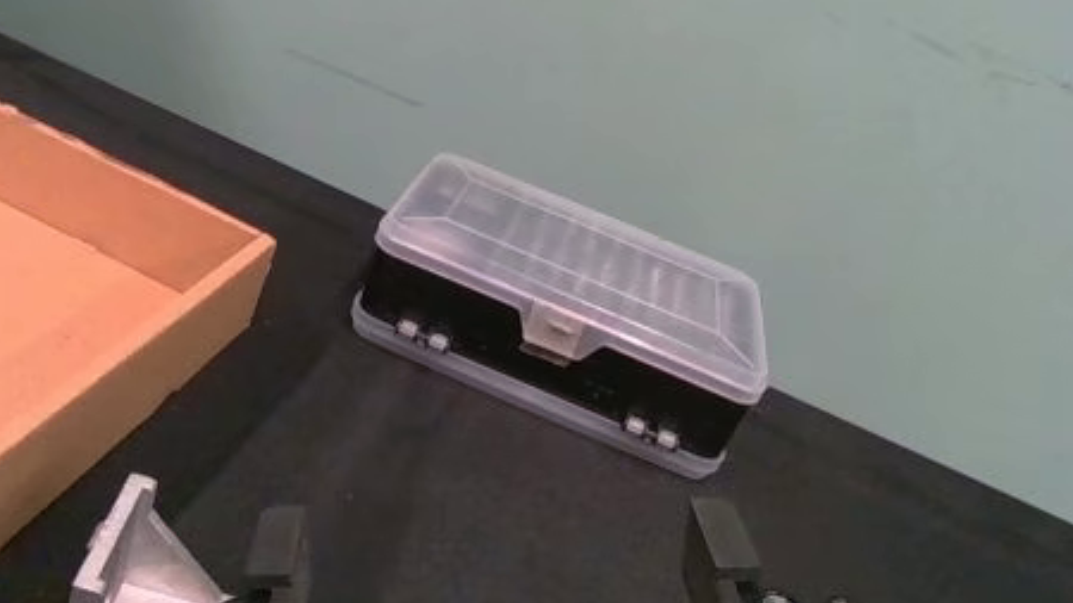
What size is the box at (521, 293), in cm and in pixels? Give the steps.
Real size ≈ 15.2 cm
Edges: (377, 232), (761, 394)
Size in the image = √((761 − 377)² + (394 − 232)²) = 417 px
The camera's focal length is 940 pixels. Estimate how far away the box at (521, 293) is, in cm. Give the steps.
Depth = focal length × real size ÷ size in the image = 940 × 15.2 ÷ 417 = 34.3 cm
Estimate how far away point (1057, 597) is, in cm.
36.9
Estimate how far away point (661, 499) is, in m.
0.343
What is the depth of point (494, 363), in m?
0.359
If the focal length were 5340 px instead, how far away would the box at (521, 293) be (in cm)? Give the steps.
Depth = focal length × real size ÷ size in the image = 5340 × 15.2 ÷ 417 = 194.6 cm
